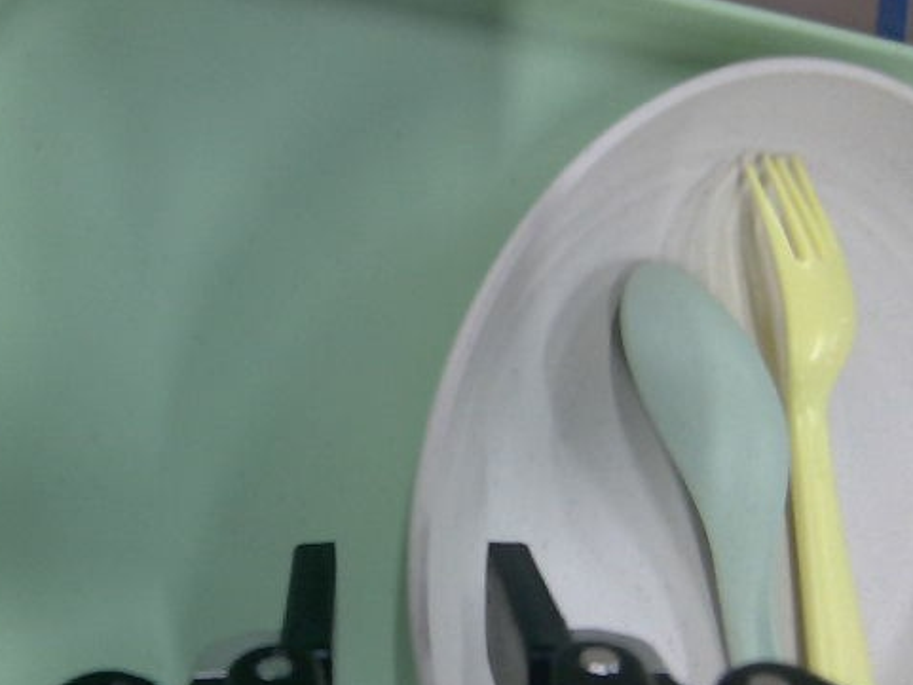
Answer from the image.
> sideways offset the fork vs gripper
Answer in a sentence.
I'd say 8.7 cm to the right.
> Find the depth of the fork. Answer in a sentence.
The depth is 19.1 cm.
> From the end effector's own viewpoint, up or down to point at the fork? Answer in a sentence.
Move up in the image.
